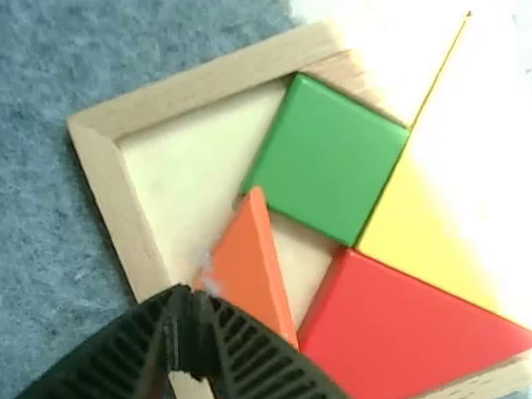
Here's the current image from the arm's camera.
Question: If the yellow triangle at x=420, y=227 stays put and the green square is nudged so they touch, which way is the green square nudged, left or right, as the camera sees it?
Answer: right

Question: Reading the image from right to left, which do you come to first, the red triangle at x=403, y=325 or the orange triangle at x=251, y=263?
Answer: the red triangle

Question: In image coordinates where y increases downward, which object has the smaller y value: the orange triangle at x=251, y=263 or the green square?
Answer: the green square

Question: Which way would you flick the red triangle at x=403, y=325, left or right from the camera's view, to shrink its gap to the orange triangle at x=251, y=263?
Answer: left

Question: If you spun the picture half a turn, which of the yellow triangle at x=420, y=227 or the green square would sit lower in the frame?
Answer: the green square

